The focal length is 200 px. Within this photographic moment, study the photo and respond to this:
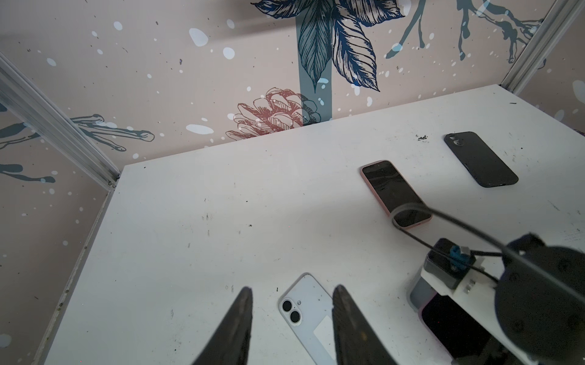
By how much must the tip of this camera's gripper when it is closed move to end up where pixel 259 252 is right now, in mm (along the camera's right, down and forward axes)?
(-57, 76, 282)

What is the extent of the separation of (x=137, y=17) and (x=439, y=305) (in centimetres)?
63.8

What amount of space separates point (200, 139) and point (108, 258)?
0.31m

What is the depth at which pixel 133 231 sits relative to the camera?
0.43 metres

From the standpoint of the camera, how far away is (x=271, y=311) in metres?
0.32

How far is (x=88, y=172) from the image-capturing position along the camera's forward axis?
1.688 feet

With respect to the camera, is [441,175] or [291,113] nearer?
[441,175]

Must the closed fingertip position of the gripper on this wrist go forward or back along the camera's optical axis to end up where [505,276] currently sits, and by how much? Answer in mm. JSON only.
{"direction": "forward", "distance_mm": 43}

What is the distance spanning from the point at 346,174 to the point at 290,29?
1.038ft

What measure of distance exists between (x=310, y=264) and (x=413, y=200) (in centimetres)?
23.2

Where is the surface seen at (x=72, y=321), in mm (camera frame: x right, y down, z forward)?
(-355, 219, 334)

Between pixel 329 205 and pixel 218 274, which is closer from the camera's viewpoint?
pixel 218 274

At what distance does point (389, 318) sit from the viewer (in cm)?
29.9

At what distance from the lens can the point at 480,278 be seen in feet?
0.60

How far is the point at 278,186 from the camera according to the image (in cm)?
46.5

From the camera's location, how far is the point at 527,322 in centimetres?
11.5

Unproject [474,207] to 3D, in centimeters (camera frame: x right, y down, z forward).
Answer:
(34.9, 5.3, 39.1)

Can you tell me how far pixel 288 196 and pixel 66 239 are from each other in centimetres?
48.1

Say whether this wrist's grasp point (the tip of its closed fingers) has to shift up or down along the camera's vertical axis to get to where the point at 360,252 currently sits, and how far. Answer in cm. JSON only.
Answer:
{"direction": "down", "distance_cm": 7.1}

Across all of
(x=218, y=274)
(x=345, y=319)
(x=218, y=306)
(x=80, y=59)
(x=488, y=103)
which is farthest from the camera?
(x=488, y=103)

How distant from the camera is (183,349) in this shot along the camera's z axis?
0.30 m

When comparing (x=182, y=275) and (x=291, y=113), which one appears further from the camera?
(x=291, y=113)

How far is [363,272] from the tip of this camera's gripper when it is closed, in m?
0.29

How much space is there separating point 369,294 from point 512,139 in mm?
500

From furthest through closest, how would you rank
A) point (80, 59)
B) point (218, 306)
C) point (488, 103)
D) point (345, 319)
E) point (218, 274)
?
point (488, 103)
point (80, 59)
point (218, 274)
point (218, 306)
point (345, 319)

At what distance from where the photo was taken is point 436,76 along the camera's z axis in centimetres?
58.3

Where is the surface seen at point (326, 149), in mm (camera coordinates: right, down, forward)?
(89, -68, 522)
